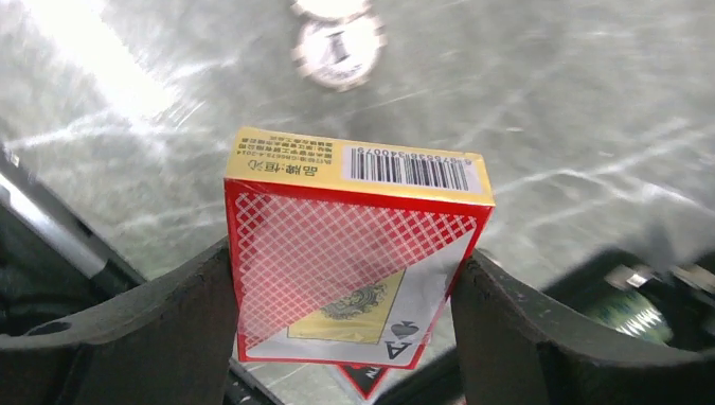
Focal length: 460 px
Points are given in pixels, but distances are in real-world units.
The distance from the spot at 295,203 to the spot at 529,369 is 6.0 cm.
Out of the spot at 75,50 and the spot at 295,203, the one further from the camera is the spot at 75,50.
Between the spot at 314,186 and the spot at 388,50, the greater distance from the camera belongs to the spot at 388,50.
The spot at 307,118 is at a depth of 21.6 cm.
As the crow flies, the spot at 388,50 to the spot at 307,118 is 4.9 cm.
